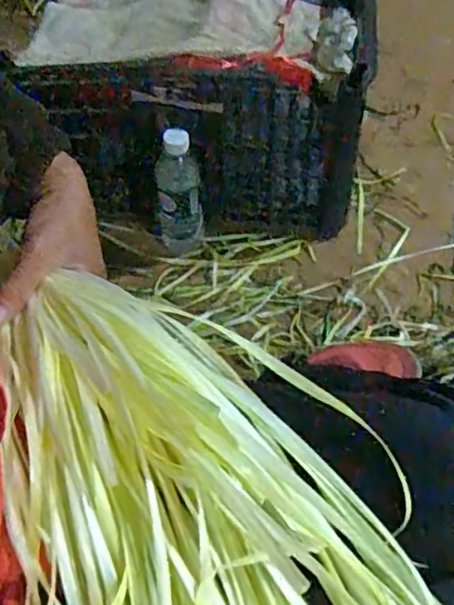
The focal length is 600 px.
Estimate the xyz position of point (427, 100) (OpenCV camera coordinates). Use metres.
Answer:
(0.352, -0.357, 1.054)

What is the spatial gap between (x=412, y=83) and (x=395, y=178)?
0.795 ft

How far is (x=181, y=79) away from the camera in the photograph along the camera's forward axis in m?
0.74

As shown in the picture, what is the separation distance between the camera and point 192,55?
740mm

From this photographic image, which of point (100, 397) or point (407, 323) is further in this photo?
point (407, 323)

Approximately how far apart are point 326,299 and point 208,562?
0.56 m

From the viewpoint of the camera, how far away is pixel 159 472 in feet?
1.08

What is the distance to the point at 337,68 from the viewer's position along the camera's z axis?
31.23 inches

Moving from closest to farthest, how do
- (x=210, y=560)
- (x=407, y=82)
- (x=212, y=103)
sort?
(x=210, y=560) → (x=212, y=103) → (x=407, y=82)

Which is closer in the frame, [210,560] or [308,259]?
[210,560]

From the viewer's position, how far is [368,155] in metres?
1.02

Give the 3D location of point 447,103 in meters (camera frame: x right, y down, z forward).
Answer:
(0.380, -0.345, 1.036)

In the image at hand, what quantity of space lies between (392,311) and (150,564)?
23.14 inches

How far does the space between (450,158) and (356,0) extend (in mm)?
301

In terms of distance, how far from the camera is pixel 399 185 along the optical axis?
95.0 centimetres

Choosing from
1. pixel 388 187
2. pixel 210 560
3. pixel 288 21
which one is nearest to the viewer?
pixel 210 560

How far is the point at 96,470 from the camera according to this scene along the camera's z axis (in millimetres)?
330

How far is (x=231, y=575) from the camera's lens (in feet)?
1.03

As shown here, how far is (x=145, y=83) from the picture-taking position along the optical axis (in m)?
0.75

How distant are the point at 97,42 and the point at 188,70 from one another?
182 millimetres

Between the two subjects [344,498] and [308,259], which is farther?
[308,259]

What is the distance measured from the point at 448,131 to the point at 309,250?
0.36 meters

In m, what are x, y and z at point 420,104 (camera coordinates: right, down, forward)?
(0.335, -0.344, 1.039)
